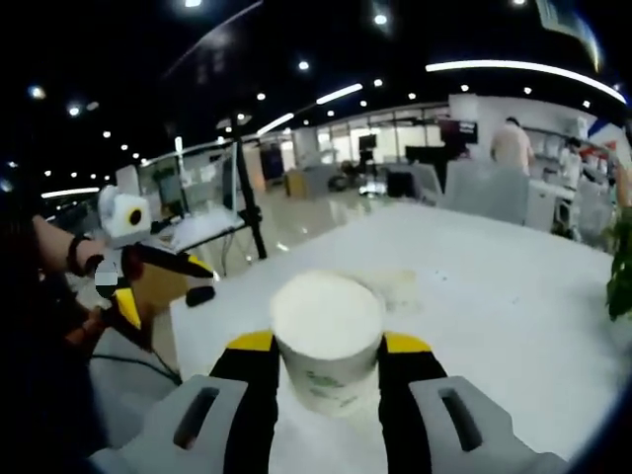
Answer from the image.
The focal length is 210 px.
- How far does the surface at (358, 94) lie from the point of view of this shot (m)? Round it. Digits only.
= 4.68
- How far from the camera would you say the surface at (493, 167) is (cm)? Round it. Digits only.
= 73
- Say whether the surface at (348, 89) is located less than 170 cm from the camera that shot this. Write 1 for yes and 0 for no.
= 0
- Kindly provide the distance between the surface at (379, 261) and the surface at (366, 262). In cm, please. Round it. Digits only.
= 4
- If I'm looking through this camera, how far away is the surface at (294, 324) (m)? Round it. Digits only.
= 0.08
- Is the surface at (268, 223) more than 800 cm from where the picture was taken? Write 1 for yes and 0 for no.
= 0
